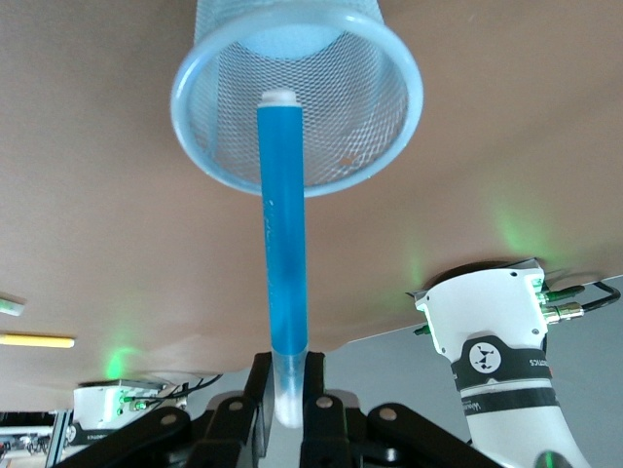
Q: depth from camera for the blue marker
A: 13.3 centimeters
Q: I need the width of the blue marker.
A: 1.5 centimeters
